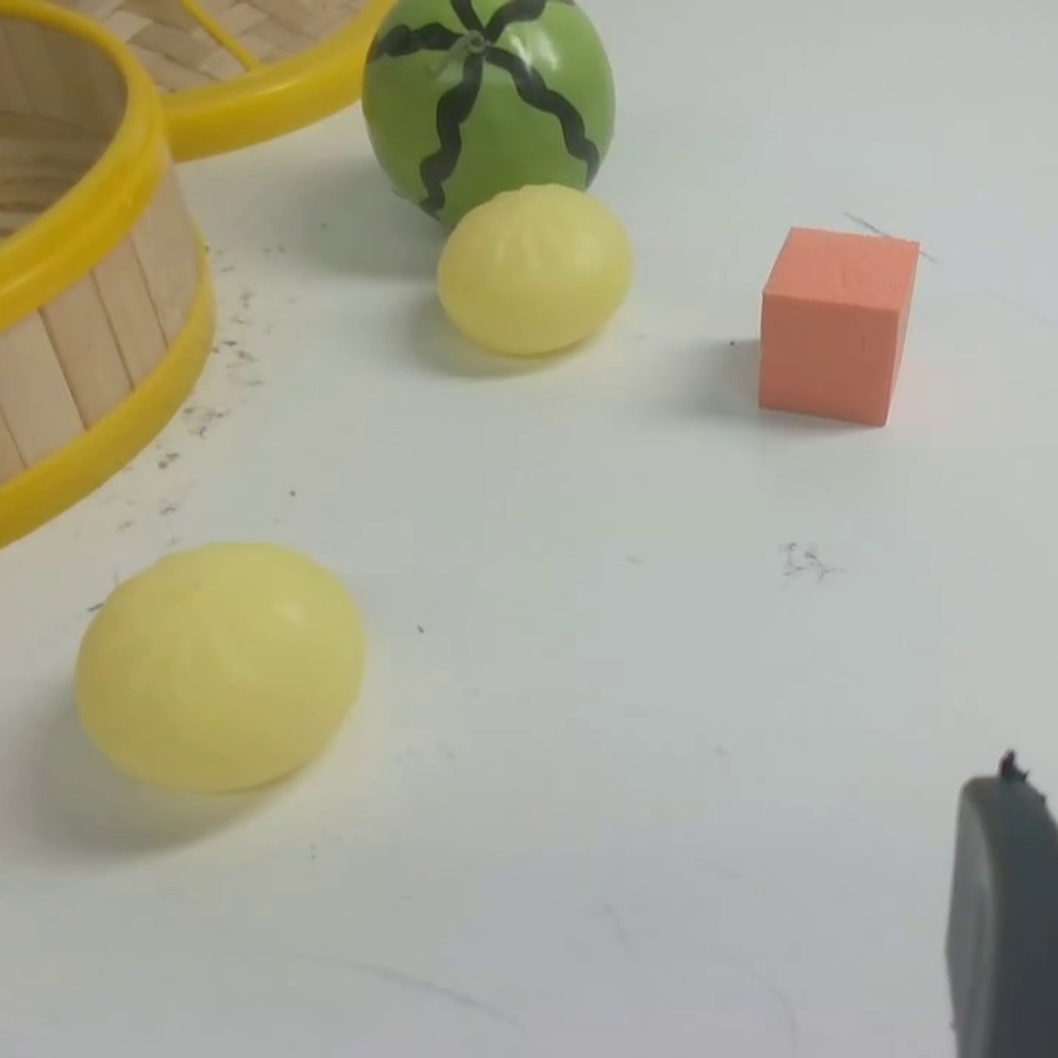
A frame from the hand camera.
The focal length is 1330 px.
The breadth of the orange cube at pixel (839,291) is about 1.4 in.
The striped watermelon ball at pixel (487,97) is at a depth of 14.4 in.
